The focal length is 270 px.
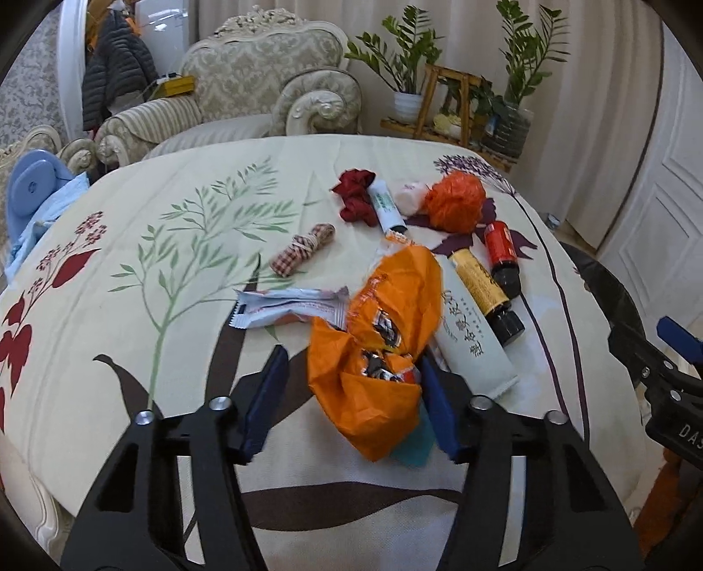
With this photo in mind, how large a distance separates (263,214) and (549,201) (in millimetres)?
1786

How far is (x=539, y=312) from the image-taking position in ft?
0.539

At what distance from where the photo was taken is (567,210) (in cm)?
129.5

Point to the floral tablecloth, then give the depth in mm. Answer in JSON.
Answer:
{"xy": [131, 351], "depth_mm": 131}

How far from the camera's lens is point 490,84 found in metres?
0.721

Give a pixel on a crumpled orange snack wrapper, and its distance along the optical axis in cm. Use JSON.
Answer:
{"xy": [377, 343], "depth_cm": 10.4}

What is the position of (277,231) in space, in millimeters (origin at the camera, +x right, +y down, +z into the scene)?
(-62, -43, 216)

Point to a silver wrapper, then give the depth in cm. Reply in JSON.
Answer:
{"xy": [286, 307], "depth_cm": 15.1}

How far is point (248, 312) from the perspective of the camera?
154 mm

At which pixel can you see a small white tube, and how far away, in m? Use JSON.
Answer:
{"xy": [387, 206], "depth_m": 0.228}

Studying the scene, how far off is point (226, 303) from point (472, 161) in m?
0.388

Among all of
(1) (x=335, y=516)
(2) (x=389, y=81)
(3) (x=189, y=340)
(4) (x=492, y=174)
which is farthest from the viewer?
(2) (x=389, y=81)

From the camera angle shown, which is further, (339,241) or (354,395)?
(339,241)

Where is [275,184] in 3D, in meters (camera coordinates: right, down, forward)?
(-0.085, -0.108, 0.276)

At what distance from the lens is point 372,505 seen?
0.297ft

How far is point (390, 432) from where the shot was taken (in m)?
0.092

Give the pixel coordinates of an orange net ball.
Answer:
(457, 202)

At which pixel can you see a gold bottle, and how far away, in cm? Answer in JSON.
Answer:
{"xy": [483, 289], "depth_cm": 15.7}

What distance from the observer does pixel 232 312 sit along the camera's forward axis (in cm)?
16.0

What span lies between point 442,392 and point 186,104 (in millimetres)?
1786

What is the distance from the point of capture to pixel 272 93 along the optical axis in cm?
119.4

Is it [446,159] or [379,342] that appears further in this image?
[446,159]

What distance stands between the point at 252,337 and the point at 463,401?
118 millimetres
